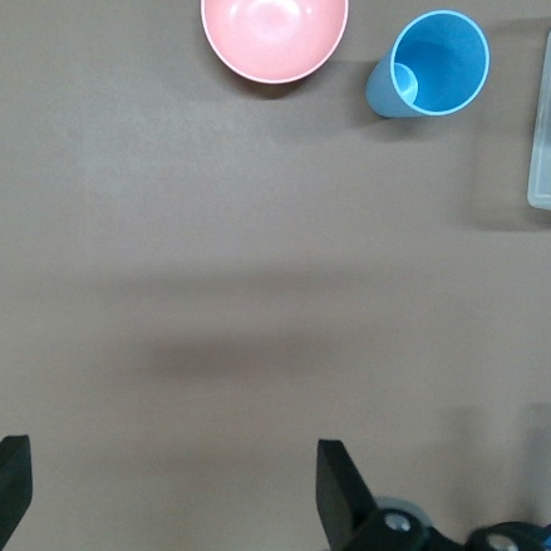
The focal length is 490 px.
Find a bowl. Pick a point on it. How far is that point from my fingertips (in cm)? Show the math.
Where the fingertips would meet: at (178, 449), depth ≈ 16.4 cm
Bowl: at (275, 23), depth ≈ 47.7 cm
Forward = object depth − fingertip depth = 47.7 − 16.4 = 31.3 cm
Right of the fingertips ≈ 7.5 cm
Down from the fingertips ≈ -30.7 cm
Straight-line distance = √(forward² + right² + down²) = √(31.3² + 7.5² + (-30.7)²) = 44.5 cm
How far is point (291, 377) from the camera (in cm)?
55.5
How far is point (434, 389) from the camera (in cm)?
56.1
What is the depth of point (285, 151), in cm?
51.3
